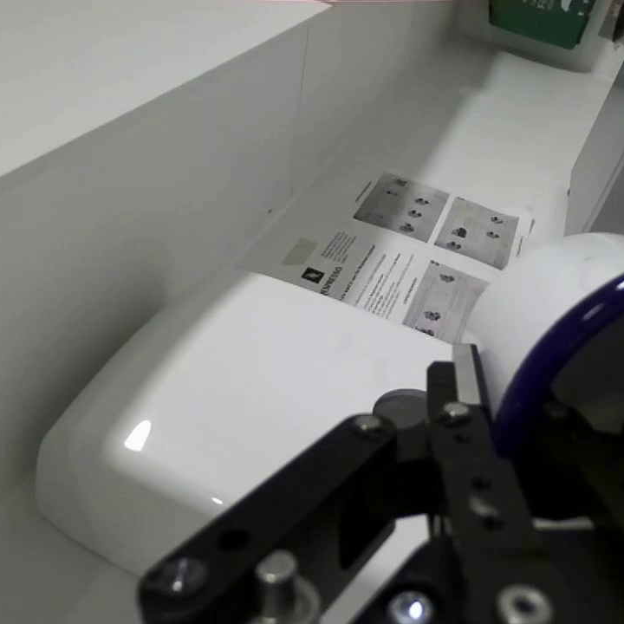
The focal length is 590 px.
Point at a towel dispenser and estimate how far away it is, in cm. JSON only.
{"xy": [248, 382], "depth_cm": 44.9}
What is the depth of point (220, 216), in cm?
65.6
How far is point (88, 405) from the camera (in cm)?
42.3
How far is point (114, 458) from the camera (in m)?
0.397
